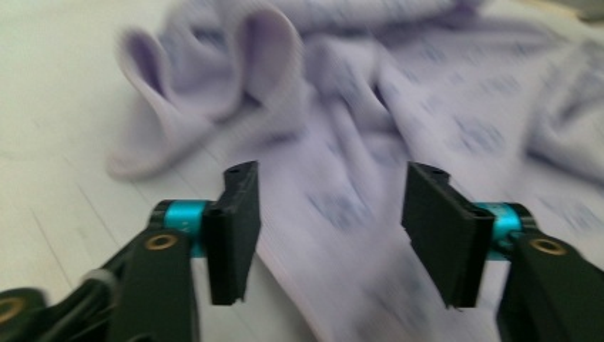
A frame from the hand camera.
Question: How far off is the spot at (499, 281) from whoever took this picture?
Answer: around 4.4in

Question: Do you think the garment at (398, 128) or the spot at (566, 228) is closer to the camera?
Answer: the spot at (566, 228)

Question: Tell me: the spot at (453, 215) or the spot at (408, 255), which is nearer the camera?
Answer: the spot at (453, 215)

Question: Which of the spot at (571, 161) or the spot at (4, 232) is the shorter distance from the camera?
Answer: the spot at (4, 232)

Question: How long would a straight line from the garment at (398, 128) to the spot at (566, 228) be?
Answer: around 3.8in

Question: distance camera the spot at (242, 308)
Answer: around 4.6in

